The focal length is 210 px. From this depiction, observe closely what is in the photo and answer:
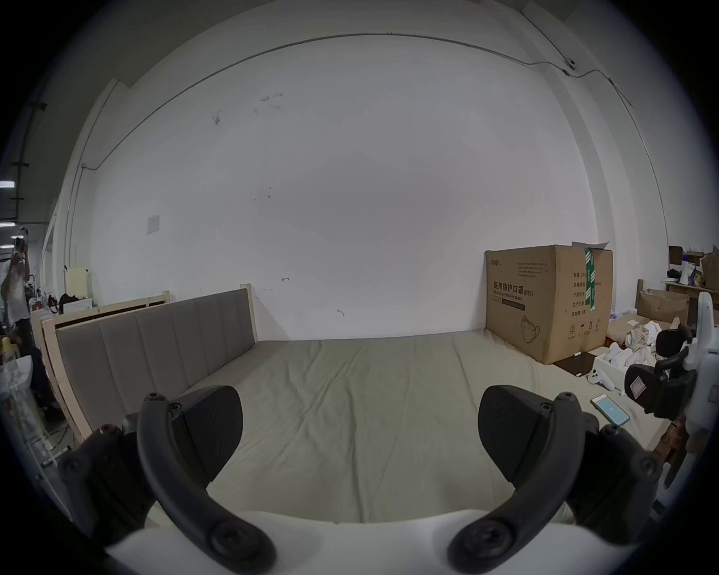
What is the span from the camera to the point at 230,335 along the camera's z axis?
1.001 m

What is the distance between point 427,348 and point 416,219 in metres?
0.740

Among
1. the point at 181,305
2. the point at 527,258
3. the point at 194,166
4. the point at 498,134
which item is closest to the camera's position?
the point at 181,305

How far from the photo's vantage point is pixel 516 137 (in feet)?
3.468

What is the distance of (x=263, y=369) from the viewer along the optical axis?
2.857ft

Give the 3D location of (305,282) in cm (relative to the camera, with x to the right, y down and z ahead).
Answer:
(-33.2, -3.4, 127.5)

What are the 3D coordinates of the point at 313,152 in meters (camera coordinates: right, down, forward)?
(-0.303, -0.886, 1.187)

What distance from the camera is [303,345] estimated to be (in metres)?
1.181

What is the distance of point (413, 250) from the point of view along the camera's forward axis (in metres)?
1.224

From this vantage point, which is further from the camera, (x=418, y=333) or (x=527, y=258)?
(x=418, y=333)

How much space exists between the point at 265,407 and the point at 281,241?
3.197ft

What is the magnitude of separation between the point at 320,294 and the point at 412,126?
4.189ft

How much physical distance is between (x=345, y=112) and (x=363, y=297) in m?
1.282

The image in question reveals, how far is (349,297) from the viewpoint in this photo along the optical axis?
1.270 meters

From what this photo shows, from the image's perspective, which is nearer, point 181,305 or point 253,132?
point 181,305

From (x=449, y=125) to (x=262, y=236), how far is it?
4.900 feet

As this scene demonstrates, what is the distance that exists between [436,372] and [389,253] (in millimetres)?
723

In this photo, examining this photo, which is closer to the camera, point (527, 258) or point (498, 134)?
point (527, 258)

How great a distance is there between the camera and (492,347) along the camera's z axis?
91.8 centimetres

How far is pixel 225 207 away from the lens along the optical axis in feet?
4.065

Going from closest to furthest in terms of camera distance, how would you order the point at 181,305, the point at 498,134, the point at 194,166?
1. the point at 181,305
2. the point at 498,134
3. the point at 194,166

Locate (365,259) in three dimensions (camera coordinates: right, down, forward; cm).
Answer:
(3.5, -16.9, 124.4)

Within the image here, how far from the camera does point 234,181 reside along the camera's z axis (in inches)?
47.98
